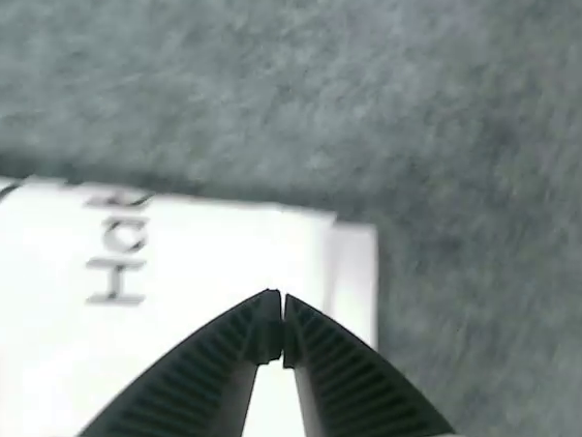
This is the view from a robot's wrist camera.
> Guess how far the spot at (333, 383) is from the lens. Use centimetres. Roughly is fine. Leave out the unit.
9
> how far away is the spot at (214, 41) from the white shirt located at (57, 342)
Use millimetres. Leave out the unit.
127
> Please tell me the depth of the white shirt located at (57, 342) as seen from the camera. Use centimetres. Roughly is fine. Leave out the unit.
18
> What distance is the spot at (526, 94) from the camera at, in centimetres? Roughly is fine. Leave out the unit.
18
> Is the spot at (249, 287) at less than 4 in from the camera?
Nope
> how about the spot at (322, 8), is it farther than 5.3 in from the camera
Yep
